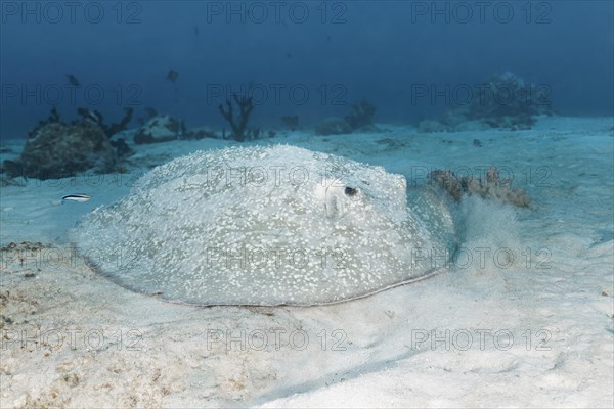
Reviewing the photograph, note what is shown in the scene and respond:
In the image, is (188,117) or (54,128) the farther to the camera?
(188,117)

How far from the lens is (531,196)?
22.6 feet

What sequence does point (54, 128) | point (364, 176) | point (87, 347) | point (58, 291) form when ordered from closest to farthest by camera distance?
1. point (87, 347)
2. point (58, 291)
3. point (364, 176)
4. point (54, 128)

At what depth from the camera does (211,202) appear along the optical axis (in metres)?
4.02

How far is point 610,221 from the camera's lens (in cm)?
557

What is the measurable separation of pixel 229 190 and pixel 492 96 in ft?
80.5

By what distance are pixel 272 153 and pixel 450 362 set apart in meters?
2.79

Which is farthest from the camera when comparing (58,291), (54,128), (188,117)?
(188,117)

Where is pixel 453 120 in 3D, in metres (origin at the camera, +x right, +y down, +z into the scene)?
(8.73, -5.02, 24.41)

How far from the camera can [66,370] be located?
9.14 ft

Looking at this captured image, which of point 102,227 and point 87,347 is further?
point 102,227

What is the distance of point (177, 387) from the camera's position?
2.74 meters

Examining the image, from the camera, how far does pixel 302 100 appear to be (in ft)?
185

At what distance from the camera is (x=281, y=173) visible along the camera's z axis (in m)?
4.18

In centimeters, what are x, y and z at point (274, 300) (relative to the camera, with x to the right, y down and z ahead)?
(-24, 72, 308)

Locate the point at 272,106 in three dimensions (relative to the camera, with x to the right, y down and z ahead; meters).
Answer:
(-4.73, -13.48, 56.62)

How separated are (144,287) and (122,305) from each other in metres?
0.29

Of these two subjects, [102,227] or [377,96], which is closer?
[102,227]

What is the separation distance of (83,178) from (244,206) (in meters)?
7.17

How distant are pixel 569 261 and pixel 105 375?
14.8 feet

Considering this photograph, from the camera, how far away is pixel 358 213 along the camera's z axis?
3.70 m

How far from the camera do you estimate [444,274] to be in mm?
3994

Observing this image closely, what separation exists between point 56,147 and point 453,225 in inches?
389
